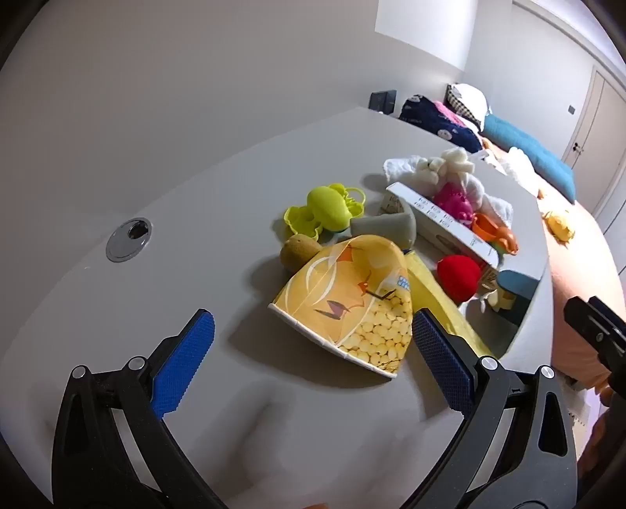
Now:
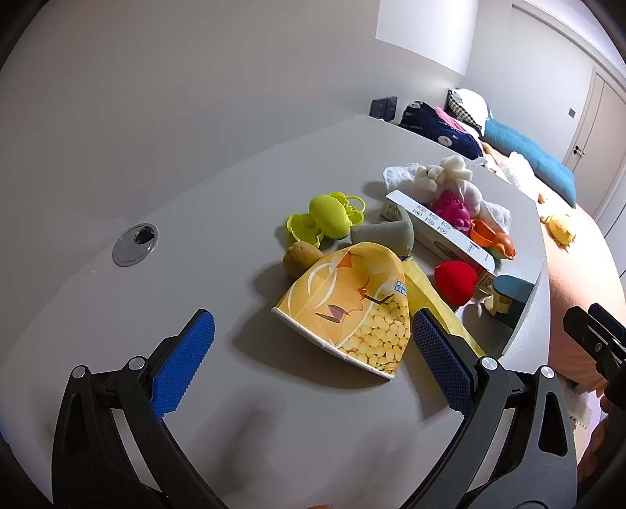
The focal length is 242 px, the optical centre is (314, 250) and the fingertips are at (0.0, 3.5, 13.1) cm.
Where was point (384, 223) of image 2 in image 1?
[385, 216]
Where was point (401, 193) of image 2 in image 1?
[402, 185]
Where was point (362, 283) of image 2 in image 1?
[363, 277]
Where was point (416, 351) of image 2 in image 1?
[416, 350]
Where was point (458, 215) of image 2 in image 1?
[461, 208]
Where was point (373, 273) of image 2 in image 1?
[375, 267]
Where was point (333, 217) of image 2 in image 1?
[332, 209]
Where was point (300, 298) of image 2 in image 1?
[298, 294]
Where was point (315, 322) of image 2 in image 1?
[314, 319]
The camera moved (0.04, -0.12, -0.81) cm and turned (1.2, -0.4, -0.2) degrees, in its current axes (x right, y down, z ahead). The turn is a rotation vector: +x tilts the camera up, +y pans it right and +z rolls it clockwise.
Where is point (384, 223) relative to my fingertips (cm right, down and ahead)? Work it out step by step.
Match in image 1: (385, 216)
Lens distortion: small
Without the rotation = (385, 216) rotated by (-1.2, 0.4, 0.2) degrees = (387, 221)
Shift in x = 387 - 384 = 3 px, too small to triangulate
Depth ≈ 20.8 cm
Right of the camera ≈ 6.2 cm
Down from the camera ≈ -2.4 cm
From the fingertips = (right, down, depth) - fingertips = (6.2, -2.4, 20.8) - (0.0, 3.5, 13.1) = (6.2, -5.9, 7.7) cm
Between the fingers? no
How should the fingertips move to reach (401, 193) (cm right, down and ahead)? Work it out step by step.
Match in image 1: (402, 185)
Lens distortion: small
Without the rotation = (402, 185) rotated by (-1.2, 0.4, 0.2) degrees = (404, 191)
Shift in x = 404 - 401 = 3 px, too small to triangulate
Depth ≈ 26.5 cm
Right of the camera ≈ 10.2 cm
Down from the camera ≈ -6.7 cm
From the fingertips = (right, down, depth) - fingertips = (10.2, -6.7, 26.5) - (0.0, 3.5, 13.1) = (10.2, -10.2, 13.4) cm
Between the fingers? no
